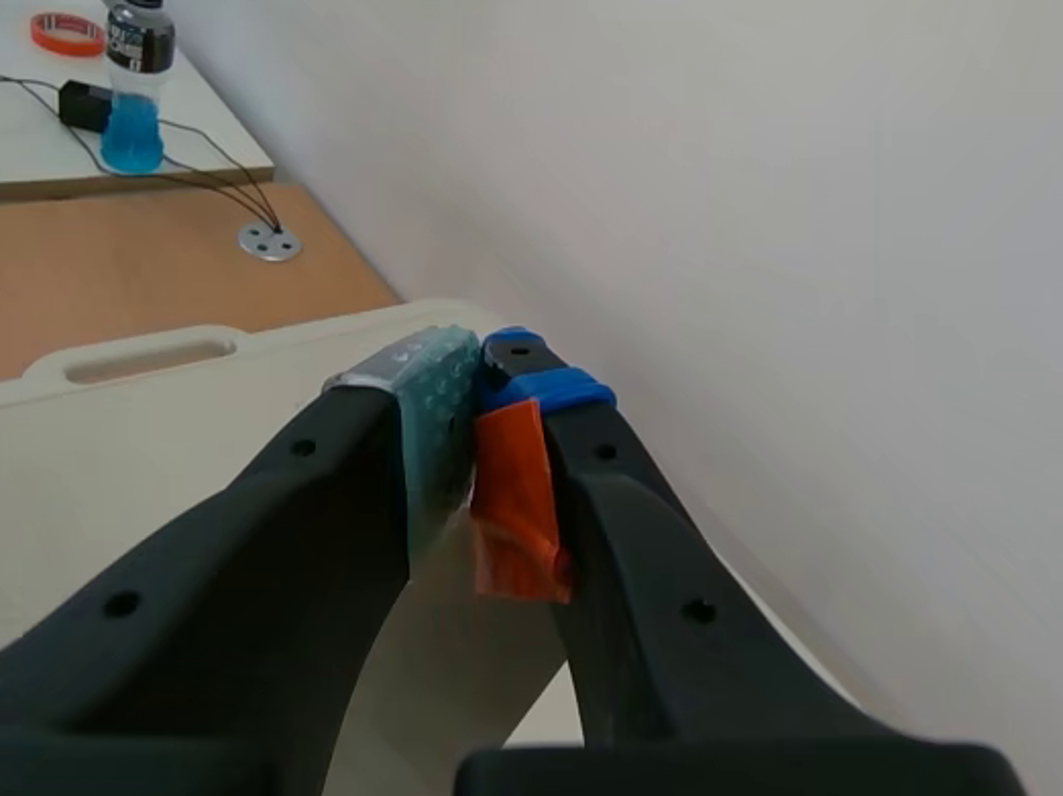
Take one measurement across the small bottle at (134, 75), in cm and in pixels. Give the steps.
Physical span ≈ 5.9 cm
Opposite edges: (111, 74), (165, 77)
Apparent span = √((165 - 111)² + (77 - 74)²) = 54 px
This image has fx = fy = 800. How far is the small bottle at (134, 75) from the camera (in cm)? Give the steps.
Distance = focal length · physical span / apparent span = 800 · 5.9 / 54 = 87.4 cm
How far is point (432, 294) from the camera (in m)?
0.935
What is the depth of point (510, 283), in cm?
84.1
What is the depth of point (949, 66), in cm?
51.0
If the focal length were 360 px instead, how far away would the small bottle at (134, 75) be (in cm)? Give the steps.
Distance = focal length · physical span / apparent span = 360 · 5.9 / 54 = 39.3 cm
